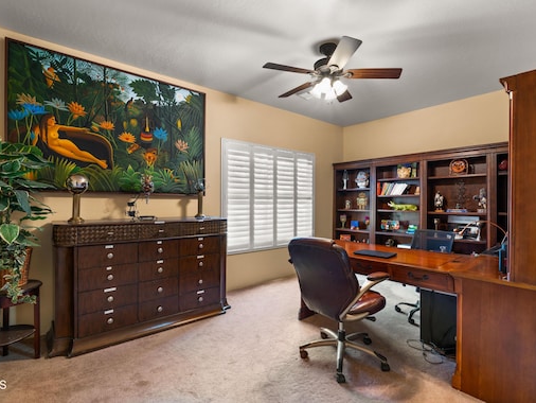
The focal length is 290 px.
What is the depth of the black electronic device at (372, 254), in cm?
262.9
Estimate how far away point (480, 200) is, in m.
3.943
